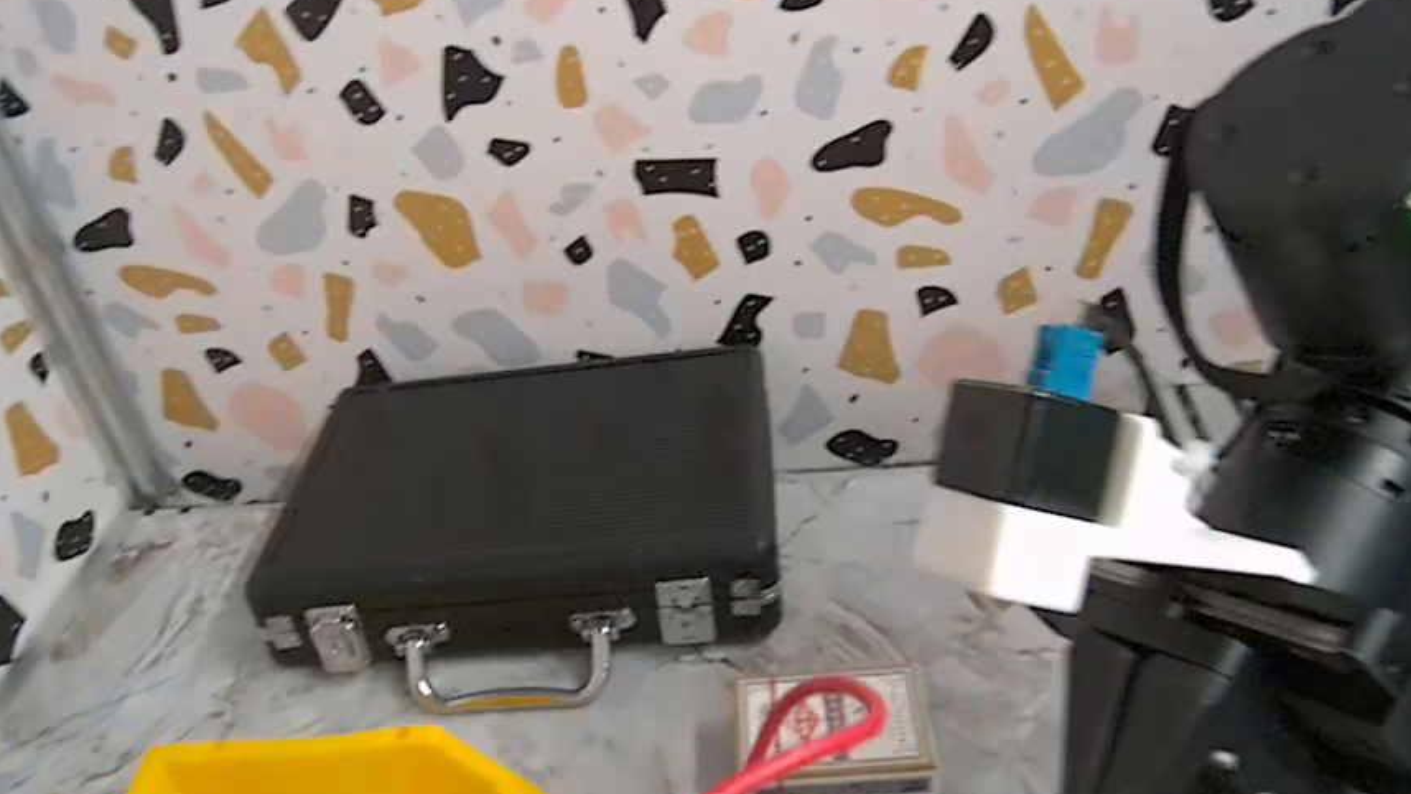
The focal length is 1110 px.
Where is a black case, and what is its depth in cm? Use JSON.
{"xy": [529, 481], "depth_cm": 64.9}
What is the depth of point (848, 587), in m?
0.636
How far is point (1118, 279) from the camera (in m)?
0.695
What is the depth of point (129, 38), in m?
0.668
